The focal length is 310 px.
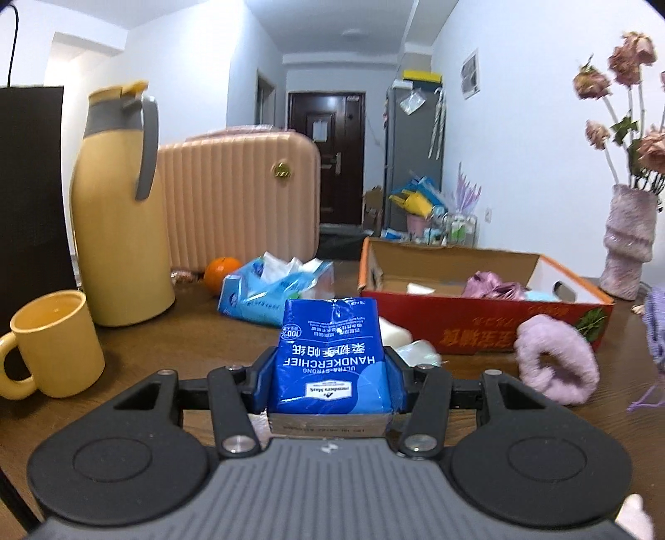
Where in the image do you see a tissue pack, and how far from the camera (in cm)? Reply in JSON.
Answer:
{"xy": [331, 352], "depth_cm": 13.7}

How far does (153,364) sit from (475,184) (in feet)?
7.15

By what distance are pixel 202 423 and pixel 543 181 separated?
1.47 meters

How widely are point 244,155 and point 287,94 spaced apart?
4.55 metres

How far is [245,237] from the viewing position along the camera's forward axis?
0.48 m

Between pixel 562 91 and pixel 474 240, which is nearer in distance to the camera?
pixel 562 91

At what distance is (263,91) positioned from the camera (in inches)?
133.67

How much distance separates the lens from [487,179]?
1744mm

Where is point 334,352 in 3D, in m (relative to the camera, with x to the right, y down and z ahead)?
(0.002, 0.034, 0.137)

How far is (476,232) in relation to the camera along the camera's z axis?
76.53 inches

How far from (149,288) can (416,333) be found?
32.7cm

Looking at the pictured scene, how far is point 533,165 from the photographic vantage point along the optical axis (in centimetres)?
116.8

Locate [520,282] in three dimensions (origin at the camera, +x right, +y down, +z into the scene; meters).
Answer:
(0.344, 0.009, 0.492)

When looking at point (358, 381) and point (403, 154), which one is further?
point (403, 154)

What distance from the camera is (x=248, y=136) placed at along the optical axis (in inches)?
16.90

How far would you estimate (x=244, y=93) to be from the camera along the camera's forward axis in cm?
264.2

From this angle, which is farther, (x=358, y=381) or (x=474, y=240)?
(x=474, y=240)

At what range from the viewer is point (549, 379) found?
0.714 feet
